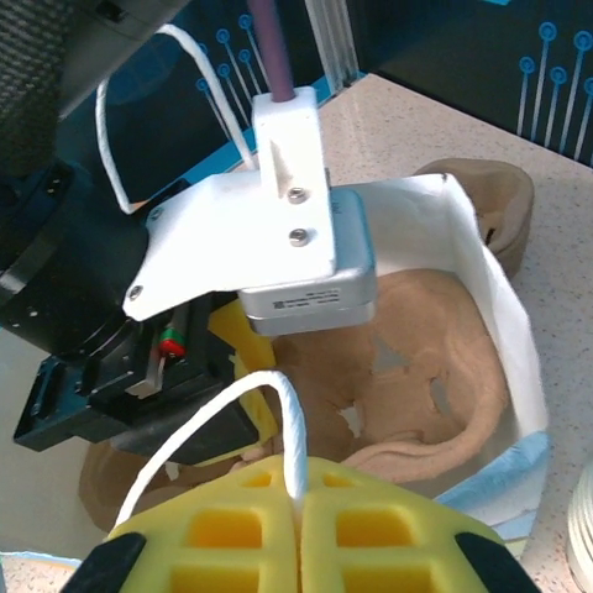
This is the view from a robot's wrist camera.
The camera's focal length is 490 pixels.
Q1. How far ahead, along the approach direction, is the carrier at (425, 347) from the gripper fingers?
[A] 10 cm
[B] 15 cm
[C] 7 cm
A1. [B]

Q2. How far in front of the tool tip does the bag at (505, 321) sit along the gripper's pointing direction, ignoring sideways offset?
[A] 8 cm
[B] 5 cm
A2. [A]

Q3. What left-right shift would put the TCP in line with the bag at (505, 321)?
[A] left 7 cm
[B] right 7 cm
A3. [B]

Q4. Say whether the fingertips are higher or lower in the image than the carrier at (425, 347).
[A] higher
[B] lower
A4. [B]

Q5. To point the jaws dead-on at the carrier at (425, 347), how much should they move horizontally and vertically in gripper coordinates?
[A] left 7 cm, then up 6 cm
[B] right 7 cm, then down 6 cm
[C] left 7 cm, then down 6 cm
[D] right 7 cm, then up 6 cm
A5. [B]

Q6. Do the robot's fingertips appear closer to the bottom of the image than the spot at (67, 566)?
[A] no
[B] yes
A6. [A]

